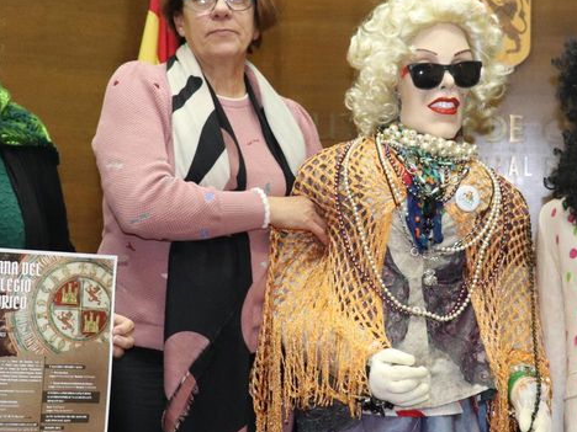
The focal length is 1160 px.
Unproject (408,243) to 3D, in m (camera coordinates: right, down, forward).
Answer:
(0.23, 0.05, 2.23)

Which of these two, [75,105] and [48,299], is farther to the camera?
[75,105]

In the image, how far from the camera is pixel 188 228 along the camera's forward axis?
91.5 inches

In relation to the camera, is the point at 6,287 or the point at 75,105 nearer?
the point at 6,287

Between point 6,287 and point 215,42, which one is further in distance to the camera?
point 215,42

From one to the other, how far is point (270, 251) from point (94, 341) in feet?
1.35

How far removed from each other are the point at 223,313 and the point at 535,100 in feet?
7.06

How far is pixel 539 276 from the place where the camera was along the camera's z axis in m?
2.36

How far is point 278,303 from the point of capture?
2.29 meters

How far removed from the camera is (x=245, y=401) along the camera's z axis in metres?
2.35

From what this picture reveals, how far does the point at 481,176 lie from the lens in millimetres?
2264

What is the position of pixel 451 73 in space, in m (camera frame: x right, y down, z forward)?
(0.33, -0.29, 2.30)

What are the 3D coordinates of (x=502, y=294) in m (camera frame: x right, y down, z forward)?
(0.42, 0.15, 2.23)

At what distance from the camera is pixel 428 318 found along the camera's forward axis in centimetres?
218

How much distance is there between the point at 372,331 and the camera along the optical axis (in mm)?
2161

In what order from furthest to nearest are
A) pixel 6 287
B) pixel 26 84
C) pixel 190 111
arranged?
1. pixel 26 84
2. pixel 190 111
3. pixel 6 287

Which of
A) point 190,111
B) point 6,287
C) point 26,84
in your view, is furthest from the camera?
point 26,84

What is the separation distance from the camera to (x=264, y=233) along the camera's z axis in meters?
2.47

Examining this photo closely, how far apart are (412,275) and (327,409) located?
302 millimetres

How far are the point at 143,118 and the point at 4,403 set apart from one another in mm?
659

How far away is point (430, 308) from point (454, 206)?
0.20 m

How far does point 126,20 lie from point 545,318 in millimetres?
2474

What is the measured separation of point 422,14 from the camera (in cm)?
233
